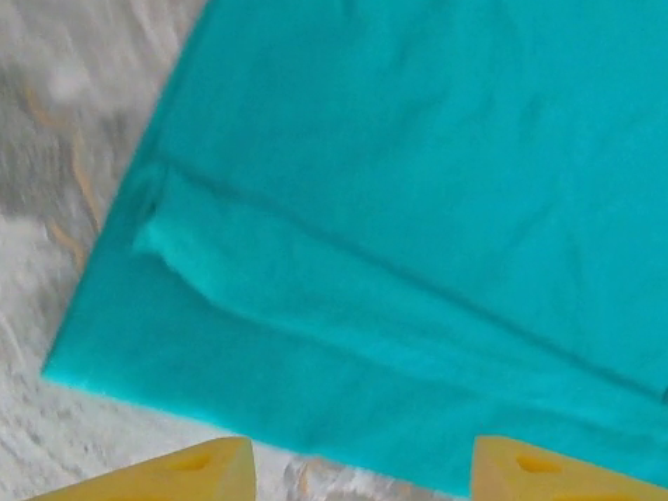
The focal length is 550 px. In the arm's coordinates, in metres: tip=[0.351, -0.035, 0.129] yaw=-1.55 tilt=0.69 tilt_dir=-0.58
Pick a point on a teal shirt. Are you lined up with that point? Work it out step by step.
Teal shirt: pixel (459, 132)
Going straight down, the gripper lands at: (232, 393)
Gap right in the picture ≈ 0.098 m
Gap up in the picture ≈ 0.107 m
Picture right, in the arm's axes = (cos(yaw), sin(yaw)) = (cos(-1.55), sin(-1.55)) = (0.021, -1.000)
Picture up, in the arm's axes = (-sin(yaw), cos(yaw)) = (1.000, 0.021)
Move = gap right × picture right + gap up × picture up = 0.098 × (0.021, -1.000) + 0.107 × (1.000, 0.021) = (0.109, -0.096) m
Goal = tip + move = (0.351, -0.035) + (0.109, -0.096) = (0.460, -0.131) m
Distance to move = √(0.109² + (-0.096)²) = 0.145 m
Lined up (within 0.02 m)? 0.145 ≥ 0.02, so no
